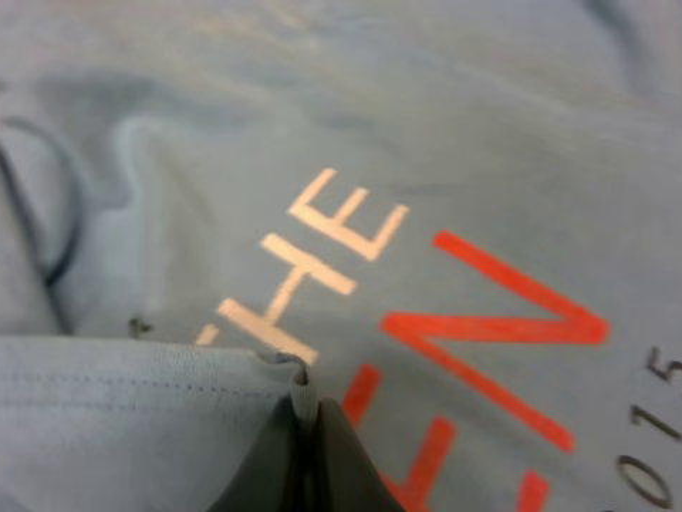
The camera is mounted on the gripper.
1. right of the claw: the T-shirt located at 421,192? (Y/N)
Y
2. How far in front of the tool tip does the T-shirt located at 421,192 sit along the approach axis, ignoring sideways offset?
7.7 centimeters.
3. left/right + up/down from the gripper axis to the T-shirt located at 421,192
Right: 3.8 centimeters and up: 2.6 centimeters.
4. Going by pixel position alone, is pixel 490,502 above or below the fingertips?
Below.
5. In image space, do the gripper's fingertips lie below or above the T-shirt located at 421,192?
Below.
